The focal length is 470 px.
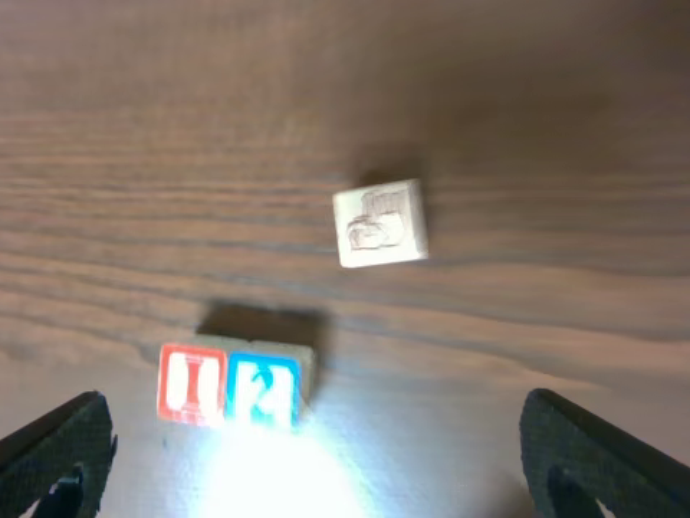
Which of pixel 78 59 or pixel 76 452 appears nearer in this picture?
pixel 76 452

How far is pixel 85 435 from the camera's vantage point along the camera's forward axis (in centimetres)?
8.5

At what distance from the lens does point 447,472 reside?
8.03 inches

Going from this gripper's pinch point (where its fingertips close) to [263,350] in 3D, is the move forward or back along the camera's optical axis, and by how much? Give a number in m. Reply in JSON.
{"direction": "forward", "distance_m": 0.102}

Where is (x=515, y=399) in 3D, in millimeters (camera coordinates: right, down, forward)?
(71, 59, 201)

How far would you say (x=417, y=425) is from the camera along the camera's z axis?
206 mm

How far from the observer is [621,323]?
195 mm

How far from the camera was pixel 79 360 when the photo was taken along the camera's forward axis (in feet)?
0.76

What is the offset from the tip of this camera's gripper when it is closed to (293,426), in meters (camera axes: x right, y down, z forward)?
(-0.013, 0.031, 0.087)

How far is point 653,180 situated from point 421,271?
0.320 feet

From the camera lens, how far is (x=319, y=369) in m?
0.21

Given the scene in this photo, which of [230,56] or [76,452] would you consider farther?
[230,56]

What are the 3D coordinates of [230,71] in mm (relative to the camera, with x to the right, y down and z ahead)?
(-56, -91, 222)

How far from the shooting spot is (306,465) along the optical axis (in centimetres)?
21.3

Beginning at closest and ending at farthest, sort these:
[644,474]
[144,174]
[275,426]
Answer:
[644,474], [275,426], [144,174]

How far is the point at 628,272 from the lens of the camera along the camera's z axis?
19.5 cm

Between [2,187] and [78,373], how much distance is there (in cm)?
11.1

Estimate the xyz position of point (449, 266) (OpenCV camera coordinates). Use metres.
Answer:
(0.044, 0.003, 0.205)

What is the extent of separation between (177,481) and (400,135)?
0.20m

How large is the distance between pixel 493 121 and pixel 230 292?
0.461 feet

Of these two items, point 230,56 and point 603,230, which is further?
point 230,56

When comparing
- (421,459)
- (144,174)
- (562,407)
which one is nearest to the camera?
(562,407)

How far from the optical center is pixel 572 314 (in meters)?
0.20

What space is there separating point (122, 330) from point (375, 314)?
0.419ft

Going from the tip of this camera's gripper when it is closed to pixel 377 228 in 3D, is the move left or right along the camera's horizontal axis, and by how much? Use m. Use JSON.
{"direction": "right", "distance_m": 0.020}

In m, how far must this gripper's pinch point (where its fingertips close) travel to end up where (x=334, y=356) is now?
0.12

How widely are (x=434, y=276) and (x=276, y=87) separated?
0.12 meters
